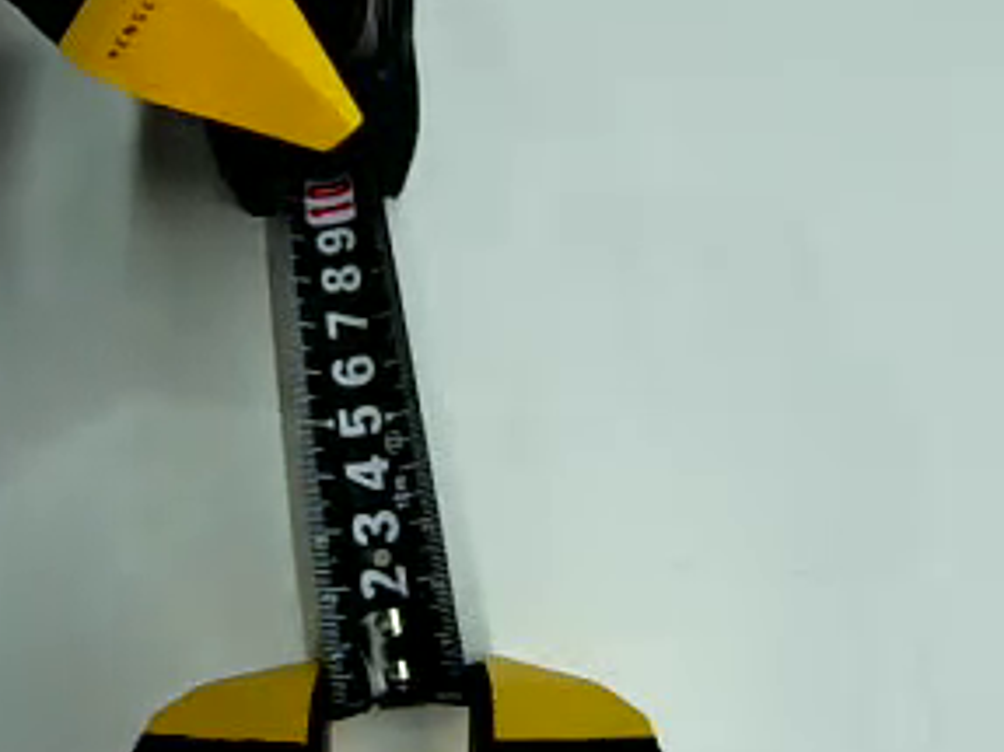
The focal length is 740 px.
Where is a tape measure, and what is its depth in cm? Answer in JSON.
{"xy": [386, 631], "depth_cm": 11.0}
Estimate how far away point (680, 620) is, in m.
0.130
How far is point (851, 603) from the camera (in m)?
0.128
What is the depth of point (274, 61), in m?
0.119
